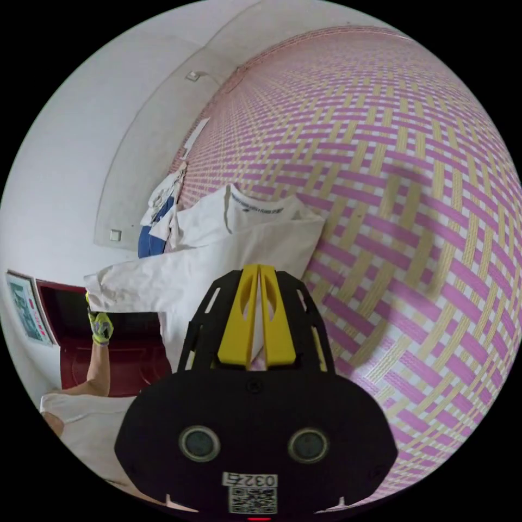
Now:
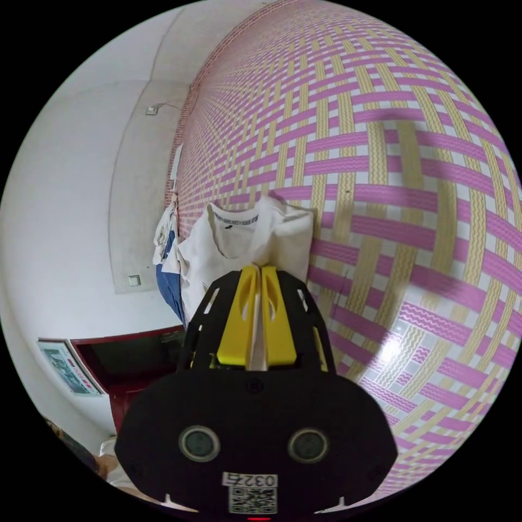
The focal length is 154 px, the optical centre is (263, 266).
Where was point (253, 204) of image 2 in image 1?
[277, 198]
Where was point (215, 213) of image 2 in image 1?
[233, 194]
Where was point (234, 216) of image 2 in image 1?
[254, 203]
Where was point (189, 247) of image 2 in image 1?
[189, 217]
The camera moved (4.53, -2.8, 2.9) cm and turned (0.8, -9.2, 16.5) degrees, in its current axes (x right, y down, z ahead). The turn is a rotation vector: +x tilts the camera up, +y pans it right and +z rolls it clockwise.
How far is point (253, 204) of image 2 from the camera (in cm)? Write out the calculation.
Same point in image 1: (277, 198)
Lens distortion: small
With the camera's turn undone = (277, 198) rotated by (-0.8, 9.2, -16.5) degrees = (282, 195)
Disparity in x = 282 - 253 = 29 px
Pixels from centre = 282 - 263 = 19 px
Depth = (focal length * move right - pixels from centre * move ahead) / disparity = (154 * 4.53 - 19 * 2.9) / 29 = (697.62 - 55.1) / 29 = 642.52 / 29 = 22.2 cm
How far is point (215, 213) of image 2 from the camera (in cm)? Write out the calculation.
Same point in image 1: (233, 194)
Lens distortion: too large to triangulate
Depth by eye ≈ 33.4 cm
